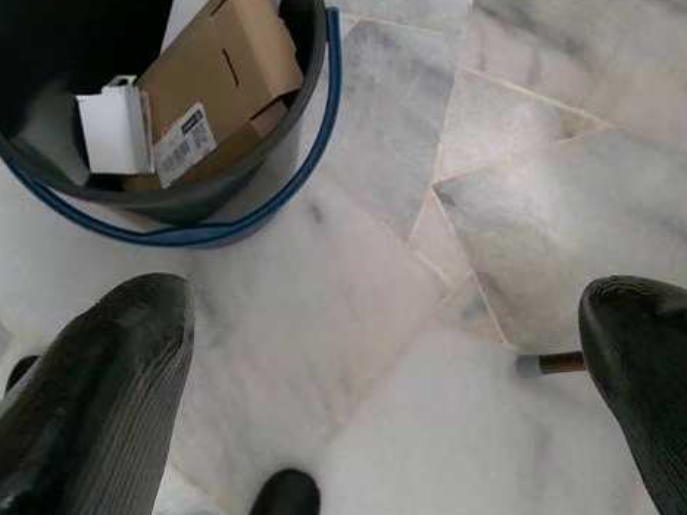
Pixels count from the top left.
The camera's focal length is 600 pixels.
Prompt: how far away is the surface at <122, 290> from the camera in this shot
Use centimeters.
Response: 8.3

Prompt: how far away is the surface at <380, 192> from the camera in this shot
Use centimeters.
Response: 73.4

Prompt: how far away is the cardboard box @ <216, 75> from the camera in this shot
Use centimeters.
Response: 54.8

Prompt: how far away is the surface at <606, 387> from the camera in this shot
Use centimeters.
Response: 9.8

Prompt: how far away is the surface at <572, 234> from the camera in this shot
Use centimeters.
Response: 74.2

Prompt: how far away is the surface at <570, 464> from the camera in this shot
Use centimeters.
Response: 67.6

